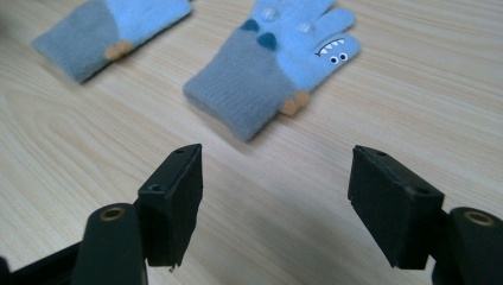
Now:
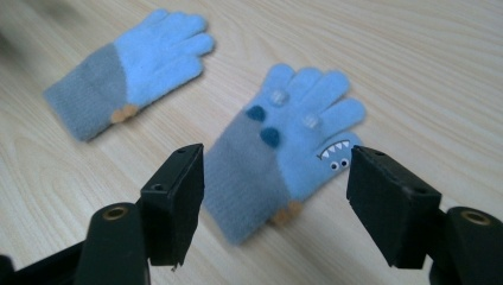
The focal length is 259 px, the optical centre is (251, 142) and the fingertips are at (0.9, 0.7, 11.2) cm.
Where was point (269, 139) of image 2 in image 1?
[266, 41]
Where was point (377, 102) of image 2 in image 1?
[364, 11]
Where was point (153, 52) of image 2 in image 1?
[139, 1]
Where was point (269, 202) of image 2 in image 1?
[276, 93]
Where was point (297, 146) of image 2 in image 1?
[294, 48]
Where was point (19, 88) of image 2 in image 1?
[6, 51]
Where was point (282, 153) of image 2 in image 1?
[281, 54]
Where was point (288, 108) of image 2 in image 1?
[280, 21]
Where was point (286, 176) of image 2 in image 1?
[288, 71]
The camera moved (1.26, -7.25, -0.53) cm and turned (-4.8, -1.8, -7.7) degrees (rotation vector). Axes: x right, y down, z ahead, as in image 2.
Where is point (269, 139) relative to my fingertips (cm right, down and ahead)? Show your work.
In image 1: (266, 41)
Lens distortion: small
Without the rotation = (266, 41) rotated by (4.8, 1.8, 7.7) degrees = (290, 18)
Parallax in y = 18 - 139 = -121 px
Pixels from centre = 18 - 142 = -124 px
Depth = (focal length * move down - pixels from centre * move ahead) / parallax = (259 * (-7.25) - (-124) * (-0.53)) / (-121) = (-1877.75 - 65.72) / (-121) = -1943.47 / (-121) = 16.1 cm
Right of the camera = (x - centre x) * depth / focal length = (269 - 251) * 16.1 / 259 = 1.1 cm
Down from the camera = (y - centre y) * depth / focal length = (139 - 142) * 16.1 / 259 = -0.2 cm
From the fingertips = (right, down, depth) - fingertips = (1.1, -0.2, 16.1) - (0.9, 0.7, 11.2) = (0.2, -0.9, 4.9) cm
Would closing now pinch that exact spot? no
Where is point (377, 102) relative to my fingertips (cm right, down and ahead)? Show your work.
In image 1: (364, 11)
Lens distortion: small
Without the rotation = (364, 11) rotated by (4.8, 1.8, 7.7) degrees = (398, -2)
Parallax in y = -2 - 102 = -104 px
Pixels from centre = -2 - 142 = -144 px
Depth = (focal length * move down - pixels from centre * move ahead) / parallax = (259 * (-7.25) - (-144) * (-0.53)) / (-104) = (-1877.75 - 76.32) / (-104) = -1954.07 / (-104) = 18.8 cm
Right of the camera: about 9.3 cm
Down from the camera: about -2.9 cm
From the fingertips = (right, down, depth) - fingertips = (9.3, -2.9, 18.8) - (0.9, 0.7, 11.2) = (8.4, -3.6, 7.6) cm
Would closing now pinch that exact spot? no
